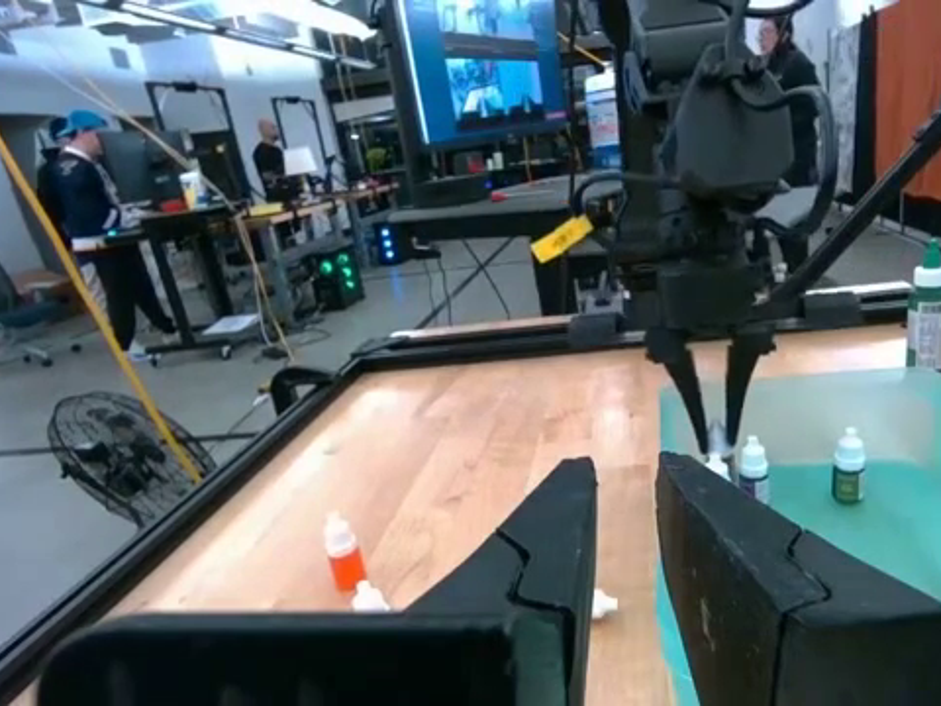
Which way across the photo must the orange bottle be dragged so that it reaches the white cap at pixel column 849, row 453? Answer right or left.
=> Right.
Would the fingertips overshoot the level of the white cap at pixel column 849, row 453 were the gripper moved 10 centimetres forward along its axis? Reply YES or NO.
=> NO.
